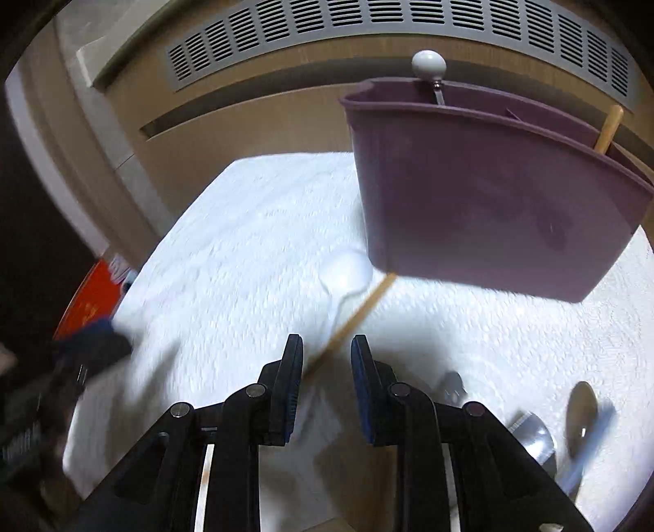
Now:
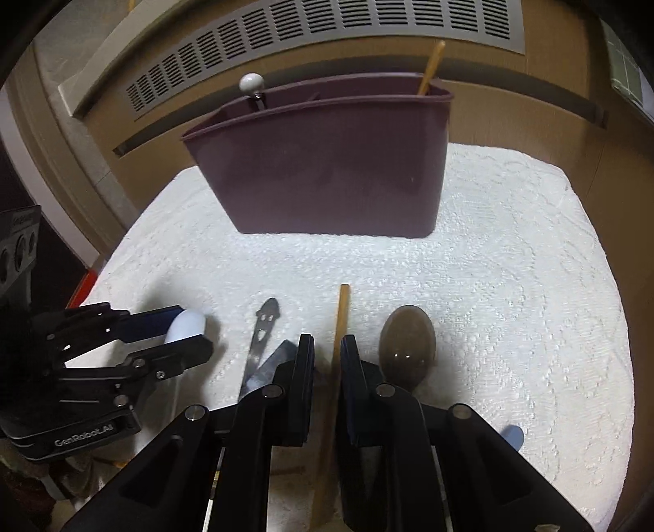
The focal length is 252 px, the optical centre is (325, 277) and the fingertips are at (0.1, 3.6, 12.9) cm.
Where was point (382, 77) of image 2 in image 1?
[569, 118]
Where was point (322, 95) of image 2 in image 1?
[514, 114]
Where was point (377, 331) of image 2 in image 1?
[562, 410]
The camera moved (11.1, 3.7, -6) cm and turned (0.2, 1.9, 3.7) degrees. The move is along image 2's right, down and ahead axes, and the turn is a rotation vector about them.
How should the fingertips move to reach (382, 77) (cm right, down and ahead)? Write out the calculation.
Same point in image 1: (569, 118)
Lens distortion: too large to triangulate
Depth ~ 14.3 cm
Right of the camera ~ 4.3 cm
Down from the camera ~ -15.2 cm
From the fingertips = (right, down, depth) - fingertips = (4.3, -15.2, 14.3) - (0.1, 3.6, 12.9) = (4.2, -18.8, 1.4) cm
If I closed now, would that point be between the fingertips? no
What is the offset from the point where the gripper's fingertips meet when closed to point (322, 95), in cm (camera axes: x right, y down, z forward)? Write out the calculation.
Same point in image 1: (514, 114)
Lens distortion: too large to triangulate
Depth ~ 16.5 cm
Right of the camera ~ -0.2 cm
Down from the camera ~ -14.7 cm
From the fingertips = (right, down, depth) - fingertips = (-0.2, -14.7, 16.5) - (0.1, 3.6, 12.9) = (-0.3, -18.3, 3.6) cm
If I closed now, would that point be between the fingertips? no
